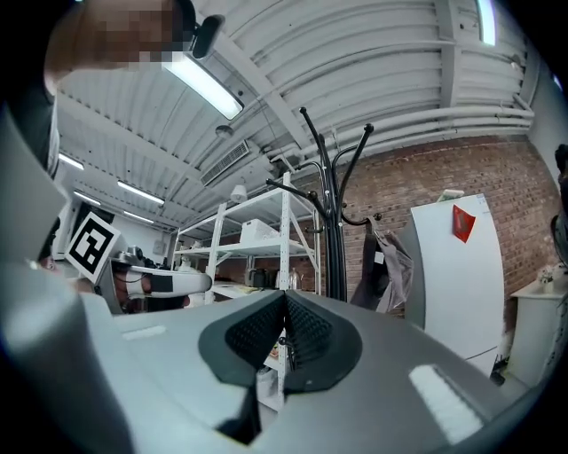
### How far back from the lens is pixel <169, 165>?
around 1.759 meters

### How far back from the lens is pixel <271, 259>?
around 1.667 meters

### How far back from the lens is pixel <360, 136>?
around 1.143 meters

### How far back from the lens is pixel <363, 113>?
around 1.163 meters

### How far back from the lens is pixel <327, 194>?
around 0.371 meters

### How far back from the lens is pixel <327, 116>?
around 1.283 meters

